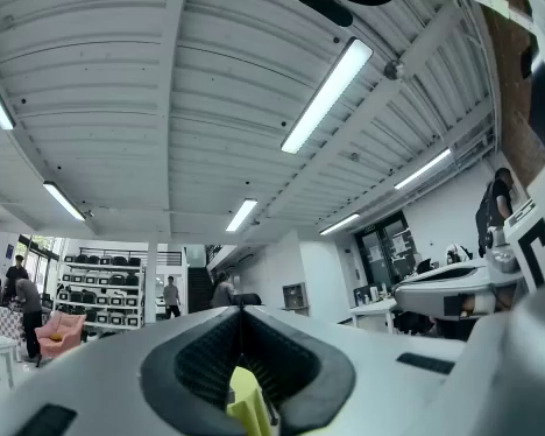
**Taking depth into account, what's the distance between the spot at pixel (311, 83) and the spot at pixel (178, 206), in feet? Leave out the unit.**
9.5

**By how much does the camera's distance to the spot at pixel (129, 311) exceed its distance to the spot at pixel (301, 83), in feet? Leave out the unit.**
3.6

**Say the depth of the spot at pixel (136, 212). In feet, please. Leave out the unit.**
9.3

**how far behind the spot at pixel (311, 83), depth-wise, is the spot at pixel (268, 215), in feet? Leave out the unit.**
7.2

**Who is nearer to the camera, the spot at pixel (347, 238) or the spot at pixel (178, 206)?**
spot at pixel (178, 206)

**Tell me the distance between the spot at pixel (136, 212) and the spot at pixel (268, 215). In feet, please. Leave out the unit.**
8.9

